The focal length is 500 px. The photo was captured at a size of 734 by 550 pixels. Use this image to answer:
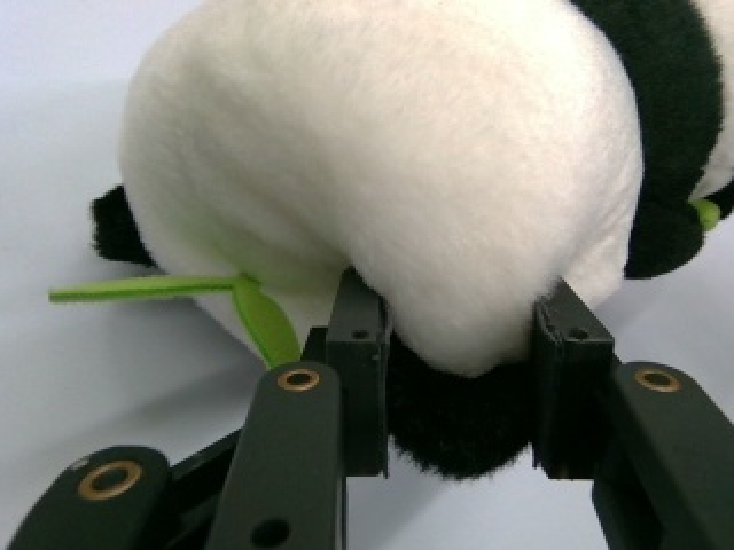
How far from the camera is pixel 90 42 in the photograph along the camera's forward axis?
20.4 centimetres

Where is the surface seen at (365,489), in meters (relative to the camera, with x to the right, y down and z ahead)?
(0.000, 0.068, 0.159)

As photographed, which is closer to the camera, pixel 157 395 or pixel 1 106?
pixel 157 395

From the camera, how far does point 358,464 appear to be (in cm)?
8.0

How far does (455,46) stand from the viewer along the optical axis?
0.103 meters

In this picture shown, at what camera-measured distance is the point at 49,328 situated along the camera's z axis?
0.146 meters

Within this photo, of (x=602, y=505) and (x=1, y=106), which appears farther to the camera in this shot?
(x=1, y=106)

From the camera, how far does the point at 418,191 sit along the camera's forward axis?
10.1 cm

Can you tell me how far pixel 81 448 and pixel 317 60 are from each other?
0.115 meters

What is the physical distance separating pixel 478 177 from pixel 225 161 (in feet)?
0.196

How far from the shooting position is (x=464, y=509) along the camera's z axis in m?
0.169

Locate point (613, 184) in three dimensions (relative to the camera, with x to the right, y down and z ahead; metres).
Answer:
(0.056, -0.021, 0.109)

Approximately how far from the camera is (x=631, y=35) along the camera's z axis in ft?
0.413

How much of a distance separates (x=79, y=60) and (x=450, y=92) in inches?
6.50

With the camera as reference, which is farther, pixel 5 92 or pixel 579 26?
pixel 5 92

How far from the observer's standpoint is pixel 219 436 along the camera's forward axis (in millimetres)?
150

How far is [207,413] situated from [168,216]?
61mm

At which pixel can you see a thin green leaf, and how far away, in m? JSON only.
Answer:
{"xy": [164, 287], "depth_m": 0.114}
